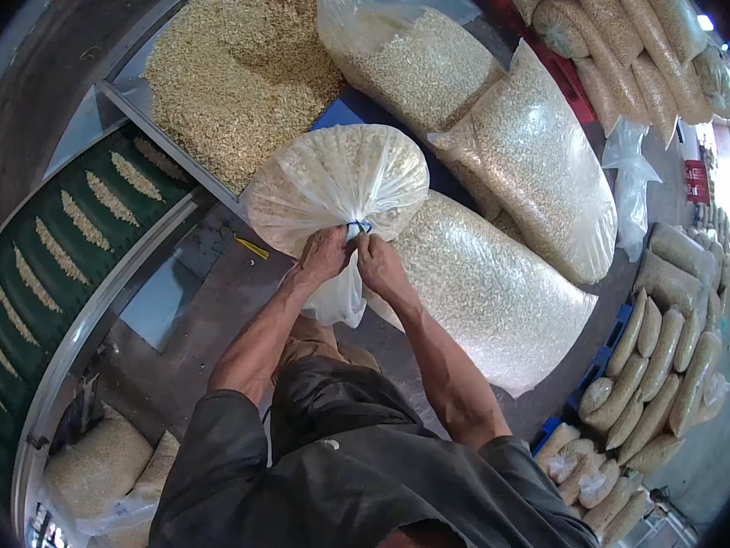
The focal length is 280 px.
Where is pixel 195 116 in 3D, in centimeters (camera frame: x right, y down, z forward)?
(-69.9, -65.7, 87.6)

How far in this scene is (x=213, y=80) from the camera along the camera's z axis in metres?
1.005

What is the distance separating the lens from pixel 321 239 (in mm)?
475

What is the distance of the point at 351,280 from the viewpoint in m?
0.566

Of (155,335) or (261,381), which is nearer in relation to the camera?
(261,381)

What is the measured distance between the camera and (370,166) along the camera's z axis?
540 mm

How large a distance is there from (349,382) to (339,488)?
1.092ft

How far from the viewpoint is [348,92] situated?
94.1 centimetres

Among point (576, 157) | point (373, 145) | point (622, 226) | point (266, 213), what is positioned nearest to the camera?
point (373, 145)

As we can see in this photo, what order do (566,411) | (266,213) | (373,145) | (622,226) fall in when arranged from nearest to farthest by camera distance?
1. (373,145)
2. (266,213)
3. (622,226)
4. (566,411)

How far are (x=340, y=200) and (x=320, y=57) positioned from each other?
3.231 feet

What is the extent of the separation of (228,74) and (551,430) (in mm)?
3598

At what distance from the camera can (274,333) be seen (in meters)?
0.399

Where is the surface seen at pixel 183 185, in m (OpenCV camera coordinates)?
(-0.927, -0.452, 1.167)

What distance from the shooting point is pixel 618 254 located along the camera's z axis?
1.617m

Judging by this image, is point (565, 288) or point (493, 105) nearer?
point (493, 105)

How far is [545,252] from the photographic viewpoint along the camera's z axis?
0.910m

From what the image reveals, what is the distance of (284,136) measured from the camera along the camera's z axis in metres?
1.011

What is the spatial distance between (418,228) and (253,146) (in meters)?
0.755

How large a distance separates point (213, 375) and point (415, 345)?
0.296 metres

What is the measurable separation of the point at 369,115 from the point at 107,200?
1228 mm

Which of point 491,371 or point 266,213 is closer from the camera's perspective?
point 266,213

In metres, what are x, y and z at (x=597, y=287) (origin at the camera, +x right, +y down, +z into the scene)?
(1.848, 0.106, 1.668)
